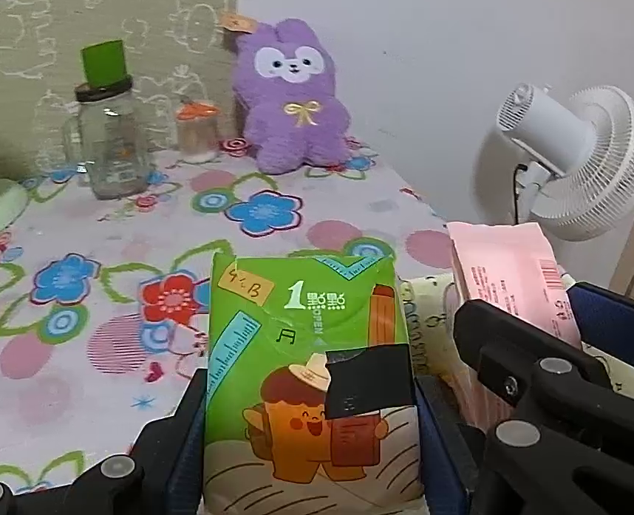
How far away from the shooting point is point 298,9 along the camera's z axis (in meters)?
0.586

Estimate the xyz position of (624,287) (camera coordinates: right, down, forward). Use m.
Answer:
(0.916, 0.086, 1.129)

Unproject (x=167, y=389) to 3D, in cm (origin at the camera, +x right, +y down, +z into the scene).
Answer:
(-10.3, 9.1, 29.3)

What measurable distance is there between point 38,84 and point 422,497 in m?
0.670

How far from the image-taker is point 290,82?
1.755ft

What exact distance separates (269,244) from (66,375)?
0.727 feet

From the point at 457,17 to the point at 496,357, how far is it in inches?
28.48

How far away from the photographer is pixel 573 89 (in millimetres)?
799

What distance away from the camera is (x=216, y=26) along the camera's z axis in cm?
56.6

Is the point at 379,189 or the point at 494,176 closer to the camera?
the point at 379,189

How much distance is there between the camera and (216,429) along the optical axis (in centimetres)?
9.4

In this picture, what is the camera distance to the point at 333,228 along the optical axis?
456 millimetres

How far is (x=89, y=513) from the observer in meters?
0.060

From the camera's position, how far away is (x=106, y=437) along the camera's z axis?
25.8 cm

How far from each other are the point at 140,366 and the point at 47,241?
0.781 feet

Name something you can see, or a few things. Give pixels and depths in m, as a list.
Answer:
- green tissue pack (306,369): 0.106 m
- green lid (104,65): 0.435 m
- purple plush rabbit (292,94): 0.535 m
- flowered cloth (47,325): 0.339 m
- pink pack (513,273): 0.140 m
- small orange-capped jar (199,128): 0.550 m

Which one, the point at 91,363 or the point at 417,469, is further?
the point at 91,363

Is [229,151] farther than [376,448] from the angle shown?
Yes
